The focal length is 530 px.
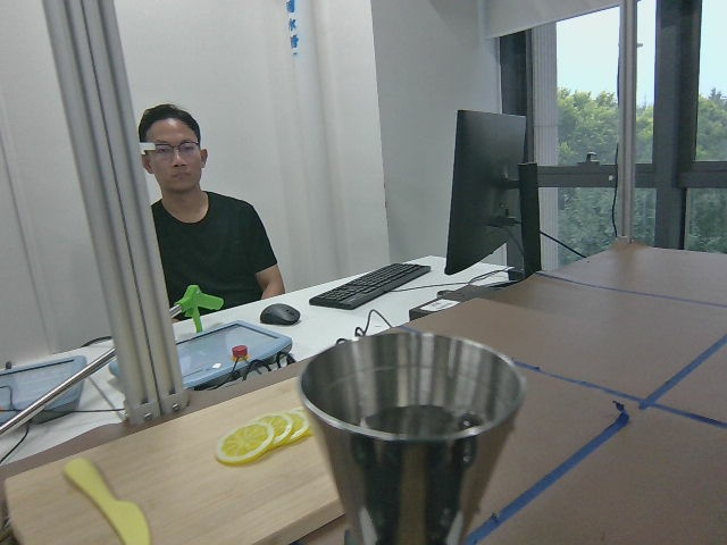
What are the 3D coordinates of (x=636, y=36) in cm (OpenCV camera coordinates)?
(62.8, -55.1, 121.3)

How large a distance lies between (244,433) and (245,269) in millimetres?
1268

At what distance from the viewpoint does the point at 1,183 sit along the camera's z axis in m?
2.078

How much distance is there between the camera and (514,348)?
755 mm

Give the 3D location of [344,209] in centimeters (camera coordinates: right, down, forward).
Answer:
(-9.9, -33.8, 270.1)

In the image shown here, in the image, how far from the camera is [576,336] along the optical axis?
2.546 feet

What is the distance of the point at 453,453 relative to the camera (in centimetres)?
18.3

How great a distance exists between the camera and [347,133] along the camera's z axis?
258.3 centimetres

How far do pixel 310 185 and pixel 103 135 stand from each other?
2.262 metres

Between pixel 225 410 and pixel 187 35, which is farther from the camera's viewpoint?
pixel 187 35

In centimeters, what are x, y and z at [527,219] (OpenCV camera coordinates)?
(37.4, -12.8, 120.9)

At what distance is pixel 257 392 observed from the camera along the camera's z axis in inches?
24.99

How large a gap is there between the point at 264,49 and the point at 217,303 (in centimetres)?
189.1

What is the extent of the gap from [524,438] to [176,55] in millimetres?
2490

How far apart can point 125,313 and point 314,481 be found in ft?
0.928

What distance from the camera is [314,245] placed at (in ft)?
9.478

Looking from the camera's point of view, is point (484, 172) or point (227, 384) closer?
point (227, 384)

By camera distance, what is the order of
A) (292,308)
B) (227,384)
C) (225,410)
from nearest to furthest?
(225,410), (227,384), (292,308)

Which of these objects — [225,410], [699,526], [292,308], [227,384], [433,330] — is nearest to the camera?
[699,526]

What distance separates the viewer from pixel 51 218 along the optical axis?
7.251 ft

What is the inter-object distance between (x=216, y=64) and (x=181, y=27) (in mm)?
217

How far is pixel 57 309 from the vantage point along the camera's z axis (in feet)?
7.434

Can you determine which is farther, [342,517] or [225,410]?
[225,410]
